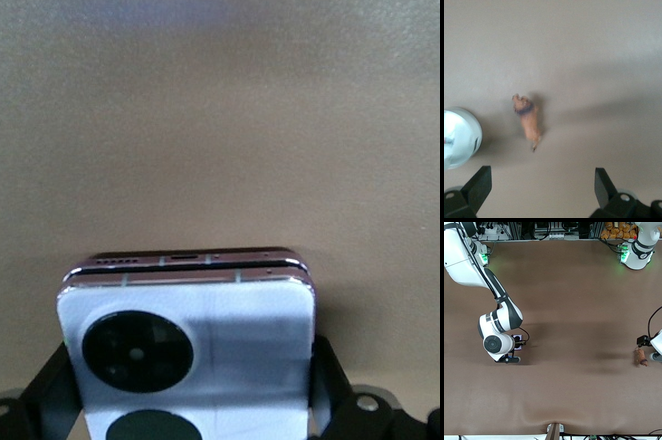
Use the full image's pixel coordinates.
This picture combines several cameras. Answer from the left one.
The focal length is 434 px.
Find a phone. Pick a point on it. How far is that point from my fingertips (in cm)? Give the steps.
Where the fingertips would meet: pixel (196, 349), depth ≈ 16.4 cm
Phone: pixel (190, 360), depth ≈ 12.7 cm
Ahead = object depth − fingertip depth = 12.7 − 16.4 = -3.7 cm
Right of the fingertips ≈ 0.1 cm
Down from the fingertips ≈ -1.0 cm
Distance = √(ahead² + right² + down²) = √((-3.7)² + 0.1² + (-1.0)²) = 3.8 cm
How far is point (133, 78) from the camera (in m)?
0.110
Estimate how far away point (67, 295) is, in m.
0.119
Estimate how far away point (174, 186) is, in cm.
12.2
